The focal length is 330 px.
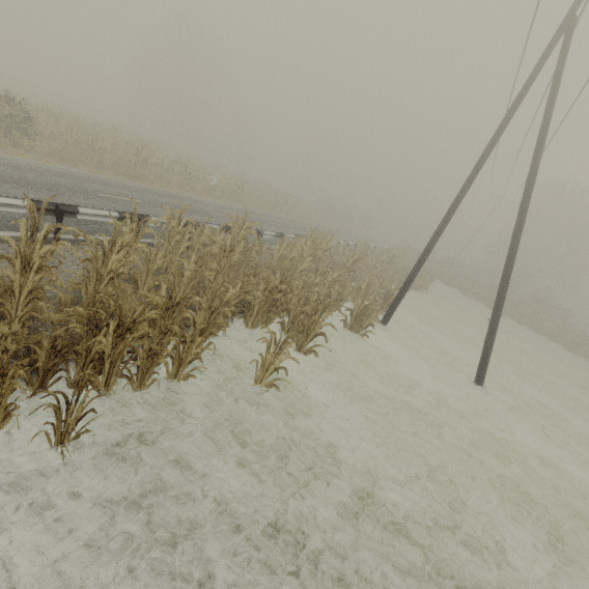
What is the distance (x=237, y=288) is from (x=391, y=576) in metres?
5.47

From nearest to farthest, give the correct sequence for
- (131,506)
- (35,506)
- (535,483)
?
(35,506) → (131,506) → (535,483)

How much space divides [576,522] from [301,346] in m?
6.97

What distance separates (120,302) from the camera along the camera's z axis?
409cm

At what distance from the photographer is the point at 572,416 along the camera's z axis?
562 inches

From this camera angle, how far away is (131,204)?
12.1 meters

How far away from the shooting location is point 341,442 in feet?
20.9

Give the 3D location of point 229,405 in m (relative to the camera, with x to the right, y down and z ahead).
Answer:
(-1.18, 2.00, 5.90)

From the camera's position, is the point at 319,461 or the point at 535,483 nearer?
the point at 319,461

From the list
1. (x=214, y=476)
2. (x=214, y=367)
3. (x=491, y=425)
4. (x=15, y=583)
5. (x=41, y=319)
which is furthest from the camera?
(x=491, y=425)

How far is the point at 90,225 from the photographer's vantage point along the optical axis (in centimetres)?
884

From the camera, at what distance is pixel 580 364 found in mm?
26549

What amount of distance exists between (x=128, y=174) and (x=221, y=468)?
60.5 feet

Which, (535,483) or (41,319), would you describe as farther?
(535,483)

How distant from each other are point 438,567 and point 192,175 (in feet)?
82.0

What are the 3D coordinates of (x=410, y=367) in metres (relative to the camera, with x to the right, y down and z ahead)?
(3.93, 2.50, 11.49)

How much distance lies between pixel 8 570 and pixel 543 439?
13.2 metres

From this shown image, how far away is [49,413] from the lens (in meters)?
4.23

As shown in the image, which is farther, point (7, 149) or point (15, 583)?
point (7, 149)
